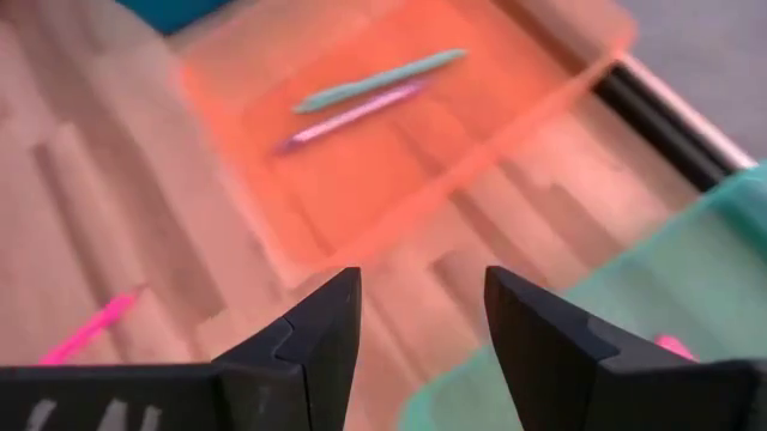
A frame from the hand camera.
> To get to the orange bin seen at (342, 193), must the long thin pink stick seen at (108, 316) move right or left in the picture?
Right.
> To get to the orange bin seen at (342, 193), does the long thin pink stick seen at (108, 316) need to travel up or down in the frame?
Up.
